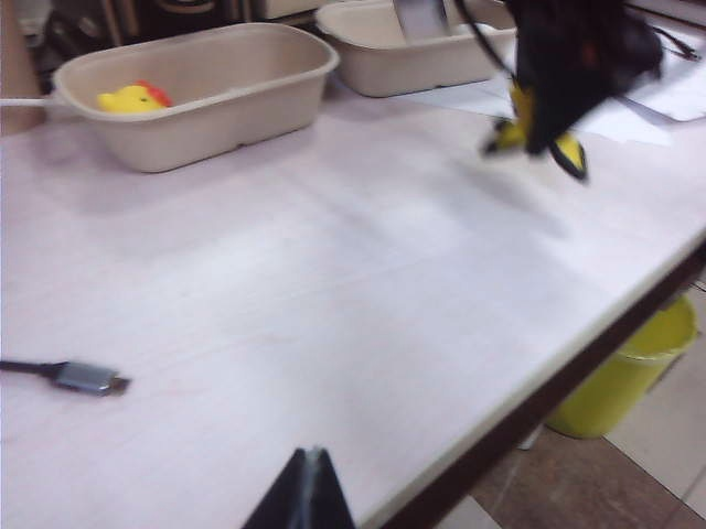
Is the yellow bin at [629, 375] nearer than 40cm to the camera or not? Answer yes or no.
no
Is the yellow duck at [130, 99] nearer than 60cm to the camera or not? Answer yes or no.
yes
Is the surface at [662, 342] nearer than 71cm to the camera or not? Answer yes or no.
no
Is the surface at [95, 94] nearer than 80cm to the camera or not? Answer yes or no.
yes
